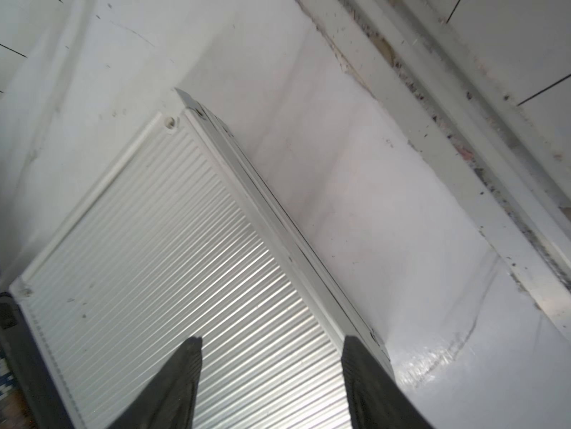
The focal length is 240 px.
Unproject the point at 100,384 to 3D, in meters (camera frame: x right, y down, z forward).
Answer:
(-0.126, 0.108, 0.157)

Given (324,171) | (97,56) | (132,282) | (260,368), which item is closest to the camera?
(260,368)

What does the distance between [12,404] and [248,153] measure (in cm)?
28.2

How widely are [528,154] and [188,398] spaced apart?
0.728 feet

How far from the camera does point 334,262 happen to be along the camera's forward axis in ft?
0.59

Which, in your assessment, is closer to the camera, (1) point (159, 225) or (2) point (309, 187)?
(1) point (159, 225)

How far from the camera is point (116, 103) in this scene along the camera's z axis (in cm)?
23.0

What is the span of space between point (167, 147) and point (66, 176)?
0.19m

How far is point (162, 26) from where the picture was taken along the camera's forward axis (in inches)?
8.51

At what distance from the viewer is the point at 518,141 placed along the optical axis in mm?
163

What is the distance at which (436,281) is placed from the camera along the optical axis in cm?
16.5

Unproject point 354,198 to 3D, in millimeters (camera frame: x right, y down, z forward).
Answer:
(50, -11, 177)

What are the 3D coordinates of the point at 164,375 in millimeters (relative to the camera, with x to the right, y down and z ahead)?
(-37, 45, 71)

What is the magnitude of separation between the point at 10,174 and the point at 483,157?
46.5 cm

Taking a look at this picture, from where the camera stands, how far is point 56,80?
250 millimetres

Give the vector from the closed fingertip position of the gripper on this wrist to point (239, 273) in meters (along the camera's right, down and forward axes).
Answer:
(-0.022, -0.019, 0.040)

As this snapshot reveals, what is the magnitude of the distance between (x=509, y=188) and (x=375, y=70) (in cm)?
11.3

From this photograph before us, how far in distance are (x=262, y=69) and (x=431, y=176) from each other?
147mm

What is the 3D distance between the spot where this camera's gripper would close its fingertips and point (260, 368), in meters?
0.05

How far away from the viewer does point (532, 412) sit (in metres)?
0.15

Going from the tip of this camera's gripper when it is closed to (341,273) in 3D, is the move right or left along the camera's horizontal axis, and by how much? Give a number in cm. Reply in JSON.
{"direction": "right", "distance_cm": 4.5}

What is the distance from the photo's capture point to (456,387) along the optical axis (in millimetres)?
163

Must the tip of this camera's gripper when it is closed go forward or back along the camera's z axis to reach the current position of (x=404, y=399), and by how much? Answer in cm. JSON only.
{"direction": "back", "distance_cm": 2.9}

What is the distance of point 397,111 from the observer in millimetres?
171

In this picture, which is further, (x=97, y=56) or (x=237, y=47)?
(x=97, y=56)

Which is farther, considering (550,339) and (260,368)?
(550,339)

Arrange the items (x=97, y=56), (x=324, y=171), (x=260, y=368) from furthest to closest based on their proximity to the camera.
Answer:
(x=97, y=56) > (x=324, y=171) > (x=260, y=368)
